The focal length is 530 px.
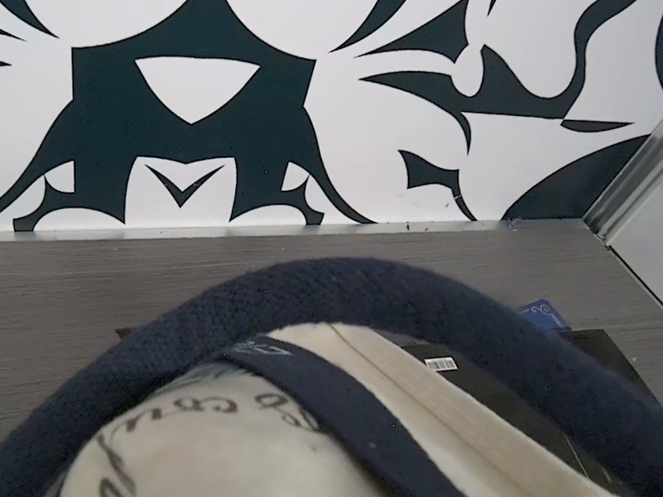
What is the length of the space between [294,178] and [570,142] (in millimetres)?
353

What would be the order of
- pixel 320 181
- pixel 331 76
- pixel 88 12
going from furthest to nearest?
pixel 320 181, pixel 331 76, pixel 88 12

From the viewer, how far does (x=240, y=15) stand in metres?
0.472

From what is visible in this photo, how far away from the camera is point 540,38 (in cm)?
62.8

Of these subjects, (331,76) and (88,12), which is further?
(331,76)

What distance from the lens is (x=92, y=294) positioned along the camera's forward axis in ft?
1.532

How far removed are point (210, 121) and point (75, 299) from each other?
212 mm

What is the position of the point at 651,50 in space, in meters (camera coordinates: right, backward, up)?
(0.329, -0.704, 0.200)

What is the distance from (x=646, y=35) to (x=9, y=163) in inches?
26.73

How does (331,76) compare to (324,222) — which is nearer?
(331,76)

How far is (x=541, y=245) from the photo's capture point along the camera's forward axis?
2.543 feet

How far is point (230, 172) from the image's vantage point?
572 mm

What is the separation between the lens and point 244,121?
0.540 metres

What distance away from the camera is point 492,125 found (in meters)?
0.685

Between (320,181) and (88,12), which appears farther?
(320,181)

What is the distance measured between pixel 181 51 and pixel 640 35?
1.629ft

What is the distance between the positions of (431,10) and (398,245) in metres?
0.245

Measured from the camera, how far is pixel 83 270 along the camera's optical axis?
0.483 meters

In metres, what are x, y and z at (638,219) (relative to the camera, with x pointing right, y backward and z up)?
(0.386, -0.850, 0.033)

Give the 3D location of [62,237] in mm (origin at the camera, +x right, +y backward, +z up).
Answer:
(-282, -508, 13)

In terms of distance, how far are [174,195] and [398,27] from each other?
0.877ft

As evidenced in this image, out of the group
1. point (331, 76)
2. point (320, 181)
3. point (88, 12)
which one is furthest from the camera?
point (320, 181)

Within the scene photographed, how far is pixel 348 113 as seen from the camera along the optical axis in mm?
589
